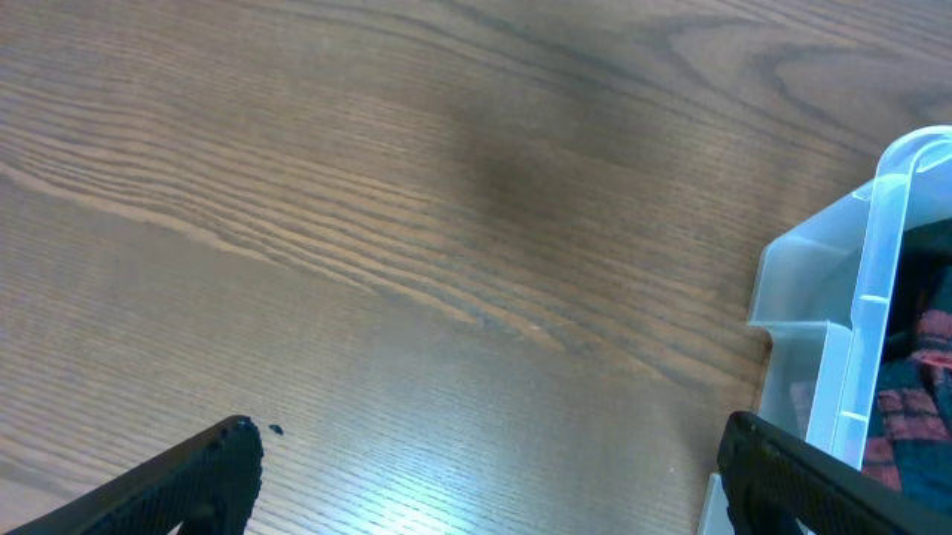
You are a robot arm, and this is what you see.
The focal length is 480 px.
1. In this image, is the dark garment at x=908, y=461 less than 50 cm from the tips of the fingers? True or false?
True
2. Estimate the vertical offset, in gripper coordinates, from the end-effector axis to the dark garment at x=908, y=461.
Down 12.5 cm
